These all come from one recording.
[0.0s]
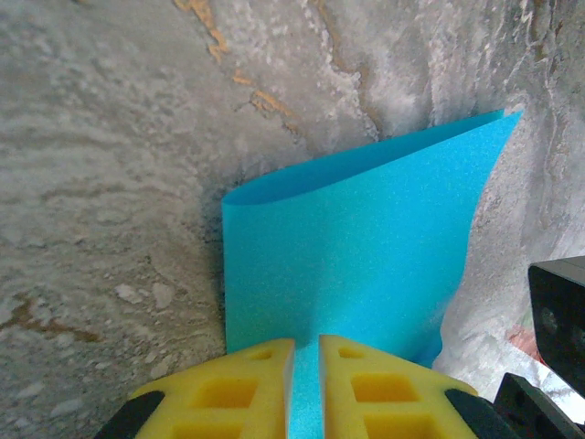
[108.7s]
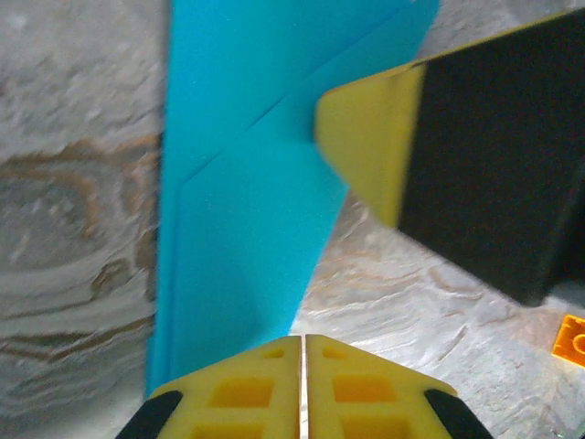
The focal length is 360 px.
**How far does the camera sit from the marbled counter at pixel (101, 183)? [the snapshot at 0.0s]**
about 1.9 inches

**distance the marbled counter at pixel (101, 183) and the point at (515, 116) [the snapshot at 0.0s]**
about 4.8 inches

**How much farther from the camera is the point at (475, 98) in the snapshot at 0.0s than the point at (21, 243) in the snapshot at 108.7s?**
1.0 inches

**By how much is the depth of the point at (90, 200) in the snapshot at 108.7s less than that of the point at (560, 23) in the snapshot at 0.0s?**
1.2 inches

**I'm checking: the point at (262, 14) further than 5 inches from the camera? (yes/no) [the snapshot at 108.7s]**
no

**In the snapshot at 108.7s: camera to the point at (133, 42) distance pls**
about 3.0 inches

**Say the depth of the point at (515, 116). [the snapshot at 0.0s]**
about 4.5 inches

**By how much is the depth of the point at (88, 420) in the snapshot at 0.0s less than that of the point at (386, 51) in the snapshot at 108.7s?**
2.1 inches

